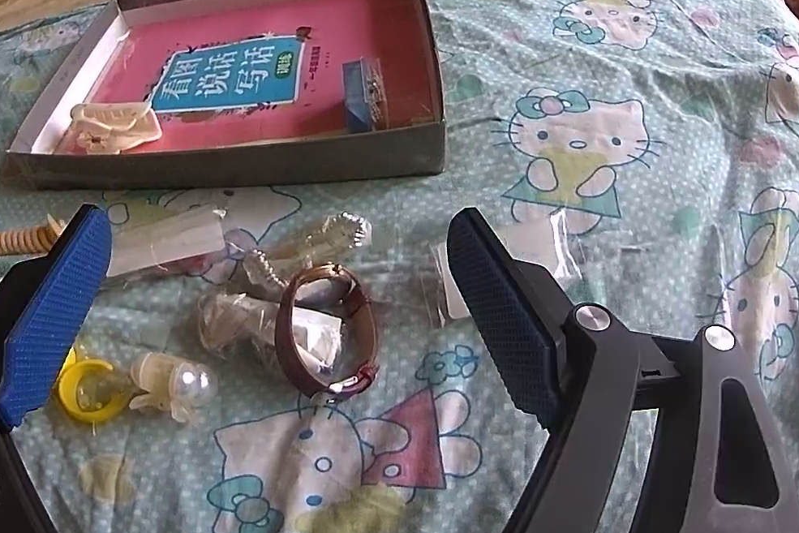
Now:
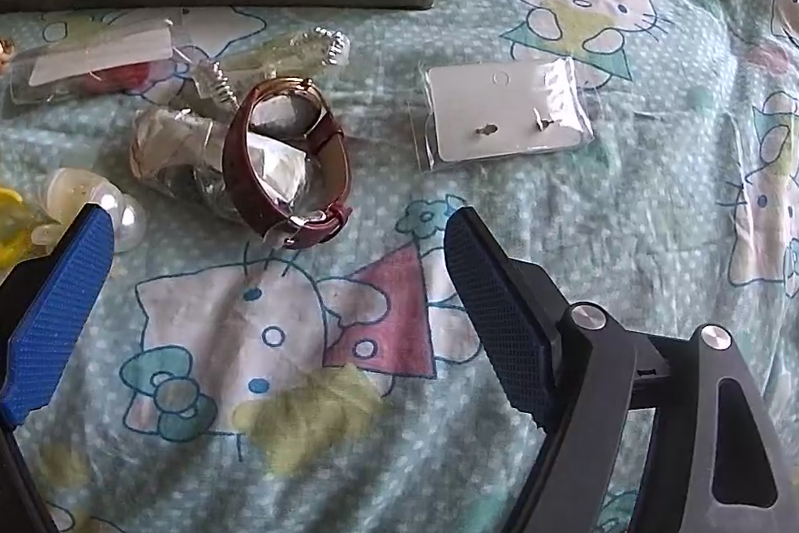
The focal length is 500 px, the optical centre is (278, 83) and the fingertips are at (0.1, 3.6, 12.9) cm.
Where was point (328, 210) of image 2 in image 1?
[360, 374]
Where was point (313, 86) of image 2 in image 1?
[343, 268]
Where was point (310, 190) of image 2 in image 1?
[346, 349]
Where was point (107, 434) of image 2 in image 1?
out of view
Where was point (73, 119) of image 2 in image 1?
[147, 299]
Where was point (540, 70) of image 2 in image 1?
[536, 228]
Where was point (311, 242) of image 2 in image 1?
[349, 394]
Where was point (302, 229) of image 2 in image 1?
[340, 393]
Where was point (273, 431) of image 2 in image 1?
[326, 531]
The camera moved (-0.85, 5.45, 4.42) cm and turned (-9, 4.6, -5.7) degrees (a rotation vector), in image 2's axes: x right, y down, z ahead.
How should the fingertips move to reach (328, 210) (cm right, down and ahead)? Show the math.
In image 1: (360, 374)
Lens distortion: too large to triangulate
Estimated depth ~ 16.5 cm
Right of the camera = (x - centre x) * depth / focal length = (328 - 278) * 16.5 / 500 = 1.6 cm
Down from the camera = (y - centre y) * depth / focal length = (210 - 83) * 16.5 / 500 = 4.2 cm
From the fingertips = (right, down, depth) - fingertips = (1.6, 4.2, 16.5) - (0.1, 3.6, 12.9) = (1.5, 0.6, 3.6) cm
If I closed now, would that point be between the fingertips? no
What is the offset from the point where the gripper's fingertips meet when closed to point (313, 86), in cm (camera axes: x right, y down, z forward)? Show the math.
In image 1: (343, 268)
Lens distortion: too large to triangulate
Estimated depth ~ 20.1 cm
Right of the camera = (x - centre x) * depth / focal length = (313 - 278) * 20.1 / 500 = 1.4 cm
Down from the camera = (y - centre y) * depth / focal length = (86 - 83) * 20.1 / 500 = 0.1 cm
From the fingertips = (right, down, depth) - fingertips = (1.4, 0.1, 20.1) - (0.1, 3.6, 12.9) = (1.3, -3.5, 7.2) cm
If I closed now, would that point be between the fingertips? no
